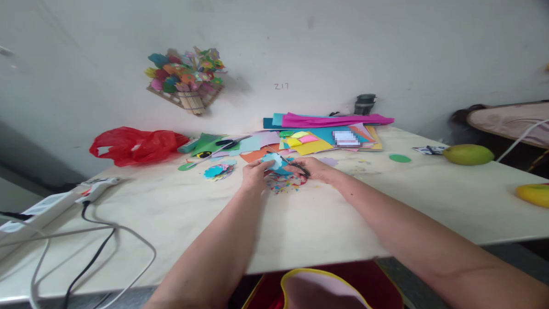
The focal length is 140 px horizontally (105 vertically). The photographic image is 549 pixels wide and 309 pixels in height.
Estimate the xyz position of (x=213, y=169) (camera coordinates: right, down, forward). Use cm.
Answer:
(-19.2, 6.4, 44.7)

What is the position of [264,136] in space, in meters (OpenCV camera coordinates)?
(-0.046, -0.111, 0.655)

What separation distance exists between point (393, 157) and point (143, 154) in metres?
0.84

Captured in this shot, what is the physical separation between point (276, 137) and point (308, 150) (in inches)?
7.24

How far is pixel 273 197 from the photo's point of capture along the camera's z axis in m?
0.34

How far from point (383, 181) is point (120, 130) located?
2.986ft

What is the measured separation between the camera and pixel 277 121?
73.2cm

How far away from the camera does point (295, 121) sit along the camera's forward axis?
0.71m

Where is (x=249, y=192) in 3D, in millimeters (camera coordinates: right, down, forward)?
(-51, 101, 289)

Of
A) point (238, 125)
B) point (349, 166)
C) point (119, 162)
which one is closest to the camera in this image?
point (349, 166)

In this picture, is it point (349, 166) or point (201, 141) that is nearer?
point (349, 166)

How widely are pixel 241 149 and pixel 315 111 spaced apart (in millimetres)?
464

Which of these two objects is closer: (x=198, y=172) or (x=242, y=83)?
(x=198, y=172)

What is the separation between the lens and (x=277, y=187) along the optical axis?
1.196 feet

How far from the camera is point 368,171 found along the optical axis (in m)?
0.39

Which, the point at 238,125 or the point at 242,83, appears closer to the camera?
the point at 242,83

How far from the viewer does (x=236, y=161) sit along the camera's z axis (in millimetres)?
504

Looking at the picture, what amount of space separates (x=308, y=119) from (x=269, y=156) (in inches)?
17.81

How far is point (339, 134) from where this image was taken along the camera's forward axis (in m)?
0.59

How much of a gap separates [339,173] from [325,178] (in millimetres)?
33

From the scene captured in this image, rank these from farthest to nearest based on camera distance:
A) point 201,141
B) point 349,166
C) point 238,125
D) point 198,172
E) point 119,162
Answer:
point 238,125
point 201,141
point 119,162
point 198,172
point 349,166

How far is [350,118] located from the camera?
70.7 cm

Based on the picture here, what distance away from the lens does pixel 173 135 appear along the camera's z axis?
603 millimetres
